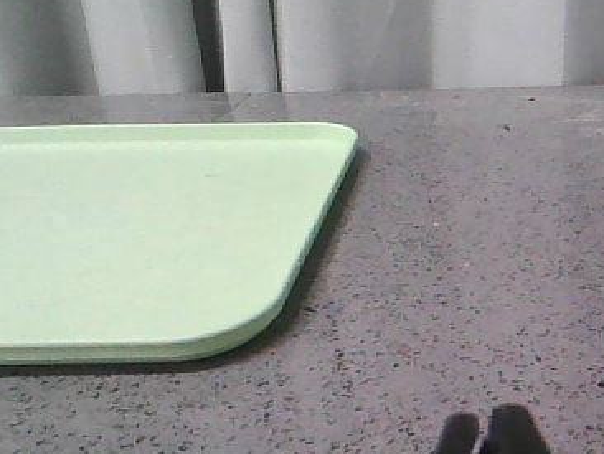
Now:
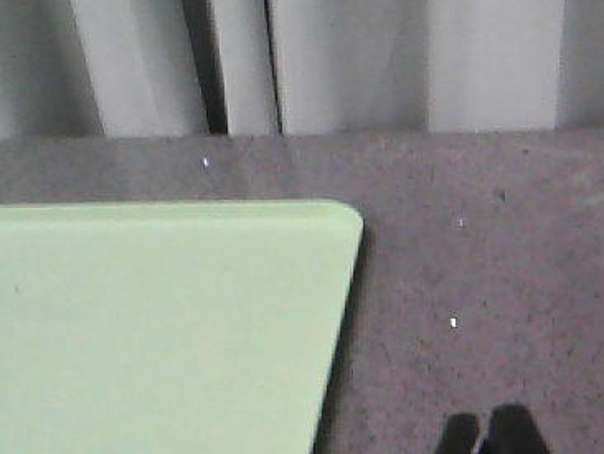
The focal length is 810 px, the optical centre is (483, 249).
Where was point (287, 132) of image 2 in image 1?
[286, 90]
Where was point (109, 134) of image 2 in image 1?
[104, 94]
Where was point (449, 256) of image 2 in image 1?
[449, 168]
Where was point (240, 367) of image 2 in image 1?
[214, 243]
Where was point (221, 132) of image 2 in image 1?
[219, 91]
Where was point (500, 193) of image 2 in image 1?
[505, 126]
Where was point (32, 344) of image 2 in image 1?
out of view
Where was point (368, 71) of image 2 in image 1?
[370, 28]
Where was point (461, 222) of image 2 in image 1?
[462, 145]
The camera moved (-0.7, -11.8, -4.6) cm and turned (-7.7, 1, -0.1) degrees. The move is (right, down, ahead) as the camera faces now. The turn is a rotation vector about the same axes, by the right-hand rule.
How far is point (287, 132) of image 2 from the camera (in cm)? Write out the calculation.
Match in image 1: (286, 90)
Lens distortion: small
Without the rotation = (286, 90) rotated by (7.7, -1, 0.1) degrees = (264, -28)
Parallax in y = -28 − 132 = -160 px
Pixels from centre = -28 − 249 = -277 px
Depth = (focal length × move down − pixels from centre × move ahead) / parallax = (810 × (-11.8) − (-277) × (-4.6)) / (-160) = (-9558 − 1274.2) / (-160) = -10832.2 / (-160) = 67.7 cm
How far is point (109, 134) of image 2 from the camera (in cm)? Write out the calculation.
Match in image 1: (104, 94)
Lens distortion: small
Without the rotation = (104, 94) rotated by (7.7, -1, 0.1) degrees = (73, -25)
Parallax in y = -25 − 134 = -159 px
Pixels from centre = -25 − 249 = -274 px
Depth = (focal length × move down − pixels from centre × move ahead) / parallax = (810 × (-11.8) − (-274) × (-4.6)) / (-159) = (-9558 − 1260.4) / (-159) = -10818.4 / (-159) = 68.0 cm
